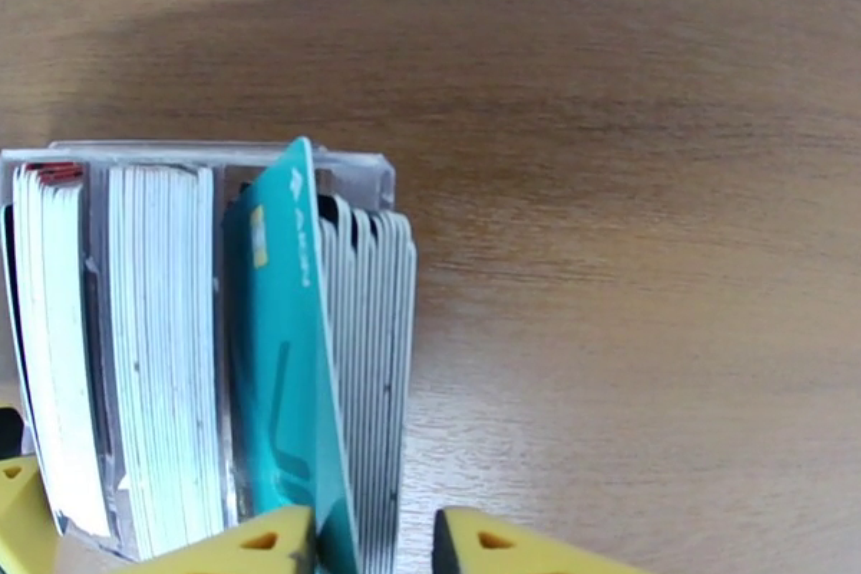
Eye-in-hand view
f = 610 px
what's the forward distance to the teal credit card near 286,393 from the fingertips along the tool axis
0.9 cm

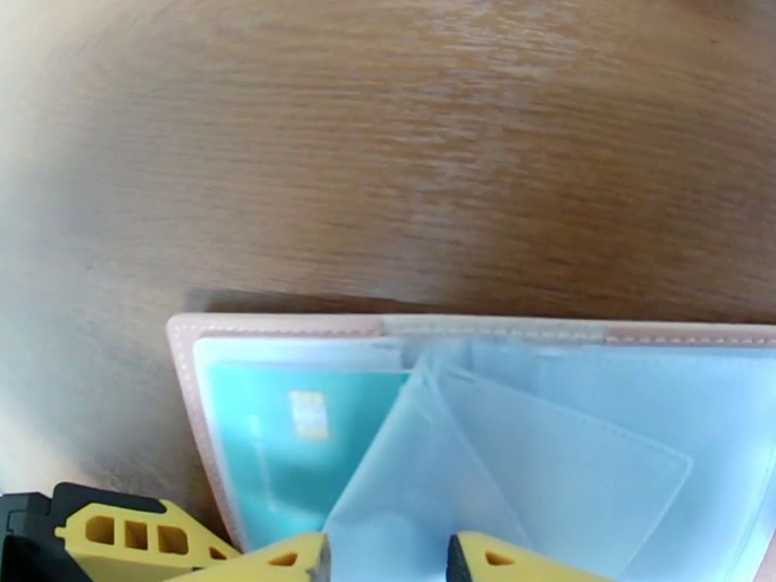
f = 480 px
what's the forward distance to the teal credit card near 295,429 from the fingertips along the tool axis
2.2 cm

